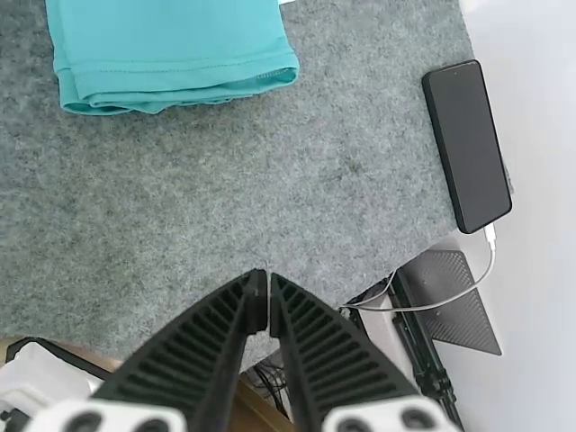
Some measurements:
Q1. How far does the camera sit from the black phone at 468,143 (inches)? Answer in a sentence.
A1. The black phone at 468,143 appears at a camera distance of 16.2 inches.

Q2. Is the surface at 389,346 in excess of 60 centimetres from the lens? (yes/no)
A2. yes

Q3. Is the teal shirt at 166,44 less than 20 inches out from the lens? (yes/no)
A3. yes

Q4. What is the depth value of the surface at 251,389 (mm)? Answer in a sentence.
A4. The distance from the camera to the surface at 251,389 is 483 millimetres.

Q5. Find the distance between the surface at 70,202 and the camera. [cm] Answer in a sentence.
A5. The surface at 70,202 is at a depth of 24.3 centimetres.

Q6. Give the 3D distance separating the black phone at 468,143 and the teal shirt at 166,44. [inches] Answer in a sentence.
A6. The teal shirt at 166,44 lies at a distance from the black phone at 468,143 of about 12.0 inches.

